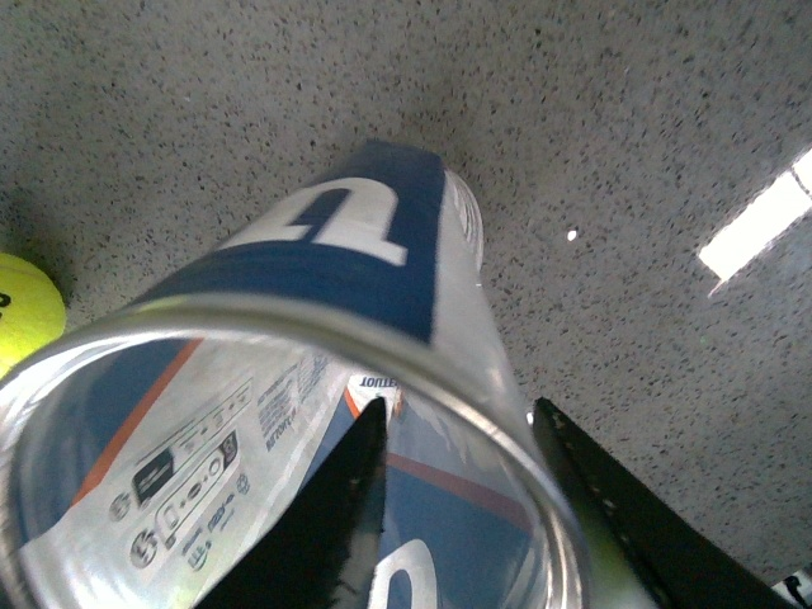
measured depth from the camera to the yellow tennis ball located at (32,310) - 9.8 inches.
